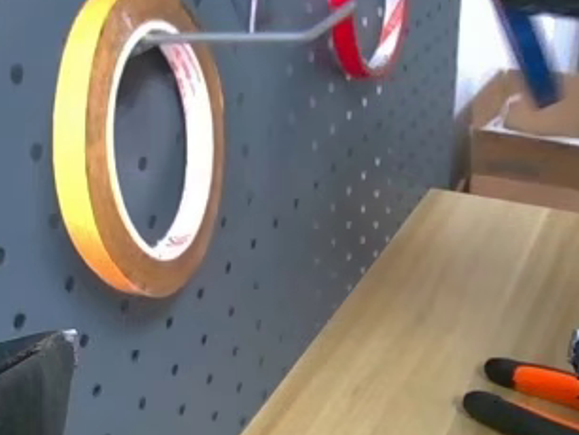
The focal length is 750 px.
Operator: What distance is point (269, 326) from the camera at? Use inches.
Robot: Roughly 16.5 inches.
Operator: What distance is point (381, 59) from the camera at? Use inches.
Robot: Roughly 18.7 inches.
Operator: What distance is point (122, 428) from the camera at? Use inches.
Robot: Roughly 11.9 inches.
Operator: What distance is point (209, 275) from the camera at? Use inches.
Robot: Roughly 13.6 inches.
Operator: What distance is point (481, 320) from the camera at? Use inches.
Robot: Roughly 19.3 inches.
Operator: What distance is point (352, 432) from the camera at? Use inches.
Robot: Roughly 15.7 inches.
